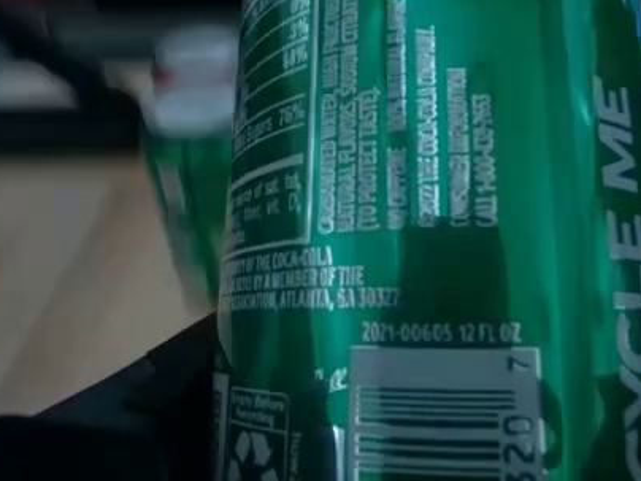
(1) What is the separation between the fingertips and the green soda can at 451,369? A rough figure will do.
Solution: The gap is 0.05 m.
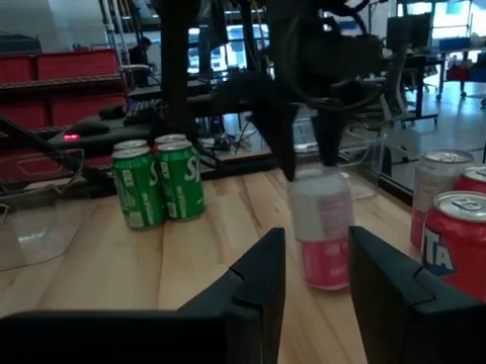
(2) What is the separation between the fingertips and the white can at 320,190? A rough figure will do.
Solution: The gap is 0.21 m.
